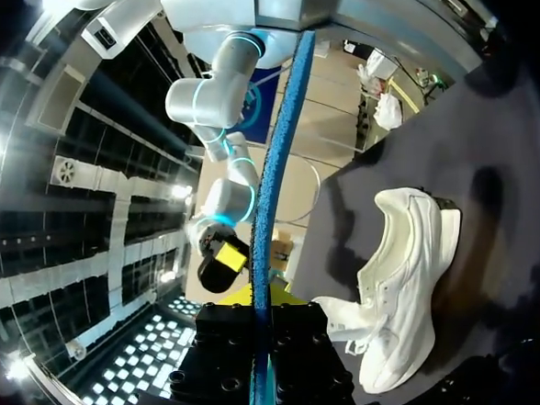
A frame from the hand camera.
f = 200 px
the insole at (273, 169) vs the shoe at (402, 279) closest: the insole
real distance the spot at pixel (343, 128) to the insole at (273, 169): 8.5 feet
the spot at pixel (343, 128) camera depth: 7.5 feet
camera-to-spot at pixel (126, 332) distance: 14.1 feet
